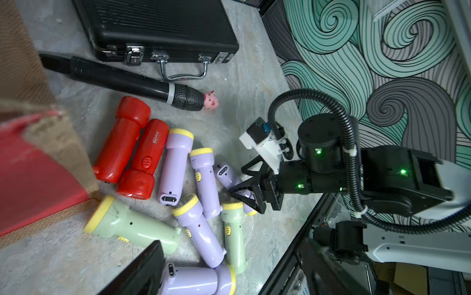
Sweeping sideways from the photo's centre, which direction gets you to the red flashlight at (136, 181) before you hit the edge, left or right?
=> left
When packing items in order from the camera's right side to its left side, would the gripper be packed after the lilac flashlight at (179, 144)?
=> no
